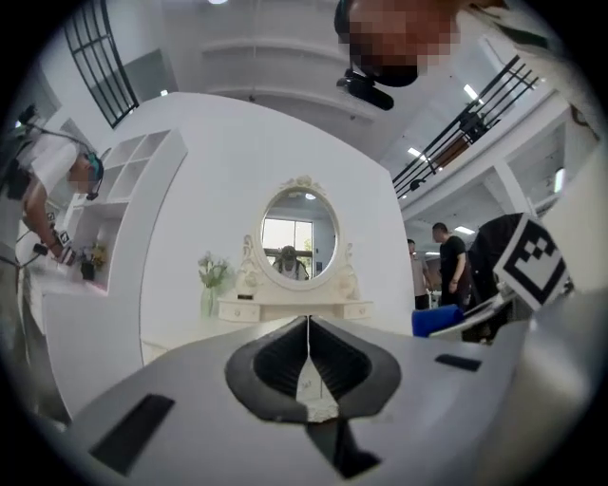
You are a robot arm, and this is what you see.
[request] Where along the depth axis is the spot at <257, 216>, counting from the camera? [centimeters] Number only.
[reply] 79.1
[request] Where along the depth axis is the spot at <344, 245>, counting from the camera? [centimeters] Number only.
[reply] 84.2
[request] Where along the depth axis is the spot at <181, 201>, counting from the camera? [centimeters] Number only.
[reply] 75.4
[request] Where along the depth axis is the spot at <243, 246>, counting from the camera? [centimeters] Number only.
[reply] 73.2
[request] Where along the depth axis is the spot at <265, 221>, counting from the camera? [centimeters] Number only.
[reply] 81.1
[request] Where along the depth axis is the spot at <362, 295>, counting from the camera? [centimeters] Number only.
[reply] 78.2
